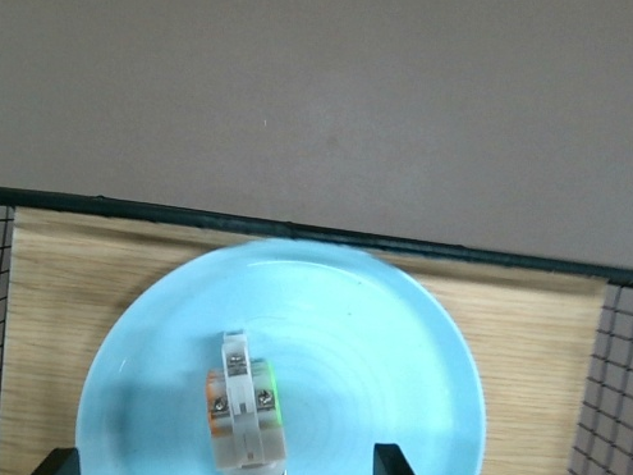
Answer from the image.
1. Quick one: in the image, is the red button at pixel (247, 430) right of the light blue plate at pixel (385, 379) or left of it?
left
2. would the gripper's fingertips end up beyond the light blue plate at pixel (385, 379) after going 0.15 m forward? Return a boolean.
true
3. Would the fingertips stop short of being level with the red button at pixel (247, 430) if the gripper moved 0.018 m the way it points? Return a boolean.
true
